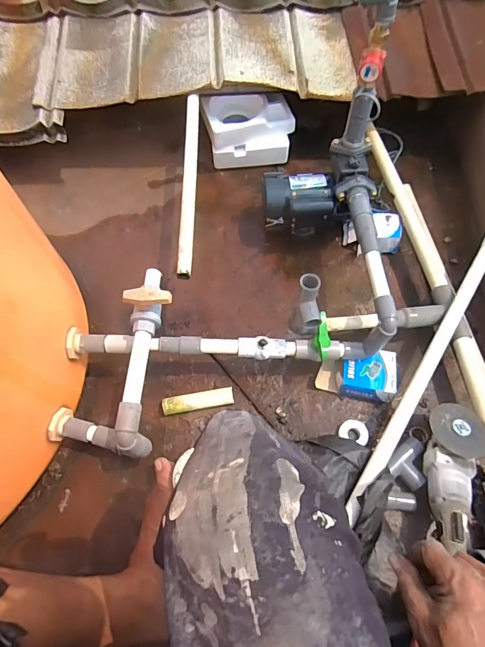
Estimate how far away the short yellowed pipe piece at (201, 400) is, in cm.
78.3
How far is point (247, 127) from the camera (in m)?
0.99
